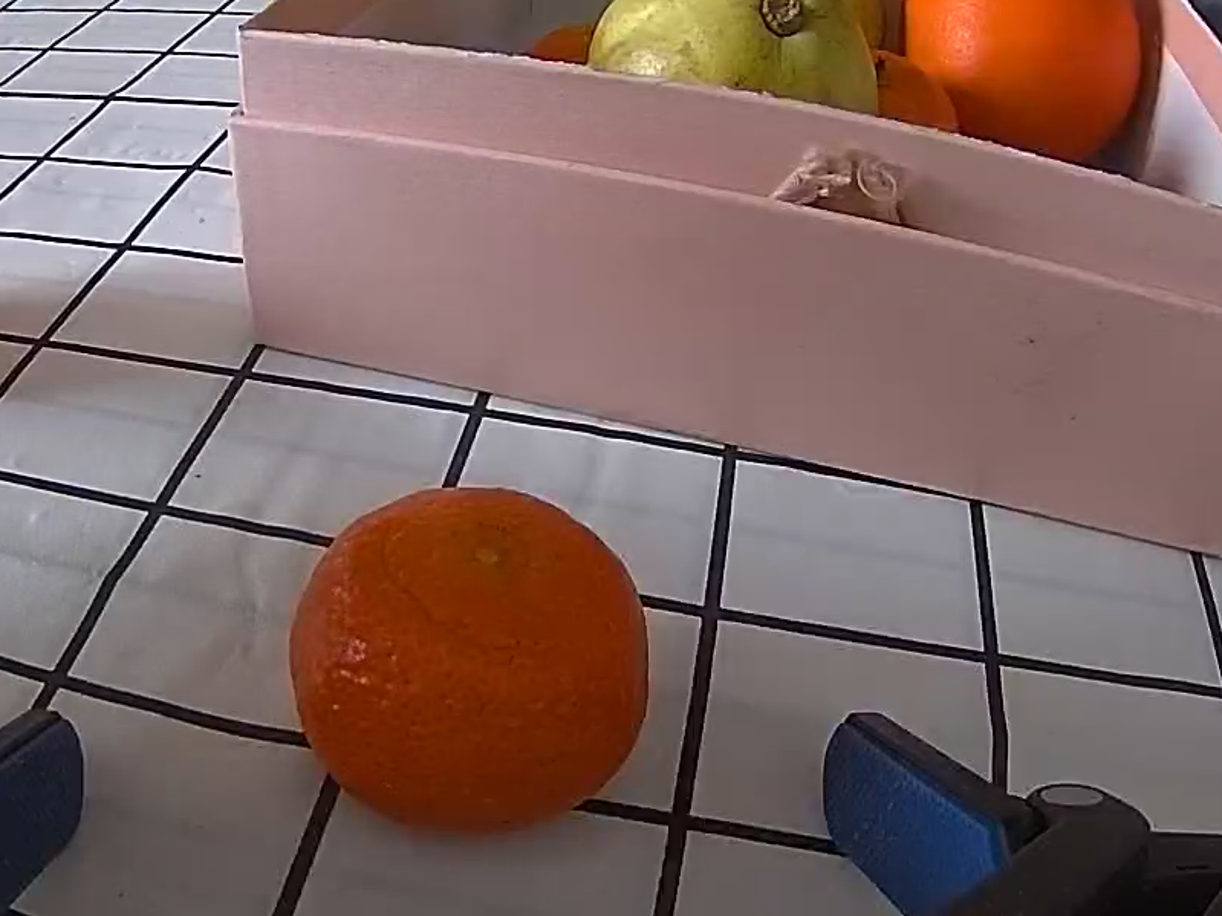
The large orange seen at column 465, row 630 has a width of 1.7 inches.
